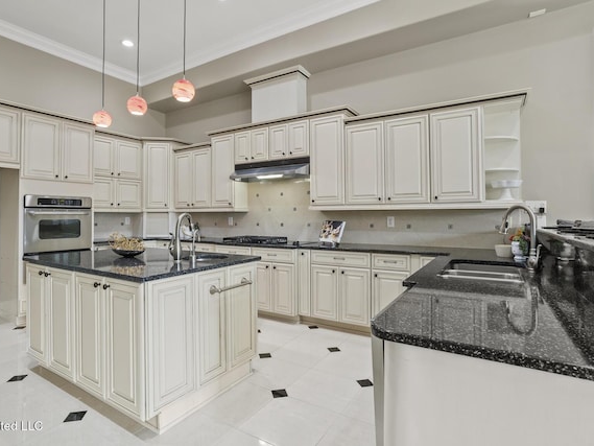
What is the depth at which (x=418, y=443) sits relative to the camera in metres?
0.83

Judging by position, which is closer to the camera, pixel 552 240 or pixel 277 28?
pixel 552 240

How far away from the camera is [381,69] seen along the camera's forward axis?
12.9 feet

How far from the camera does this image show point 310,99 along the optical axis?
438 cm

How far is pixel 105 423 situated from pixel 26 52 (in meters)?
4.64

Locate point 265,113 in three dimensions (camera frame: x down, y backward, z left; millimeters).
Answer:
(-1433, -4281, 414)

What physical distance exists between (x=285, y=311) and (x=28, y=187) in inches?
129

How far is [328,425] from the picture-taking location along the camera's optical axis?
1947 mm

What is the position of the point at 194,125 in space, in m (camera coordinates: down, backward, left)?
(-1.65, -5.53, 1.75)

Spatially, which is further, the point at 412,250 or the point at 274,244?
the point at 274,244

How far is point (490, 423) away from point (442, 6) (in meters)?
3.52

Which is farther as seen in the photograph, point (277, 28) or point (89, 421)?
point (277, 28)

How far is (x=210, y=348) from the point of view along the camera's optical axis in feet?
7.10

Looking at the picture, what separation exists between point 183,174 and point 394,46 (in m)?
3.42

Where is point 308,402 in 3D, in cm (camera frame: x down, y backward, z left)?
(119, -218, -7)

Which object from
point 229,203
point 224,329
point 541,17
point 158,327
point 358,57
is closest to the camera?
point 158,327

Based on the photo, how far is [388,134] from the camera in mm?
3492

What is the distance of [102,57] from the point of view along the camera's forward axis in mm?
4682

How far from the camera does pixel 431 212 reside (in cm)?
362

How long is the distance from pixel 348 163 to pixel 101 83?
13.1 feet

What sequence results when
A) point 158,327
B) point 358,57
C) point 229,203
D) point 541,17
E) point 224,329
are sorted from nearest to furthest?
point 158,327 < point 224,329 < point 541,17 < point 358,57 < point 229,203

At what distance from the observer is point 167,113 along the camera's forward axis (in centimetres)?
587

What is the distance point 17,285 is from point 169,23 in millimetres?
3539
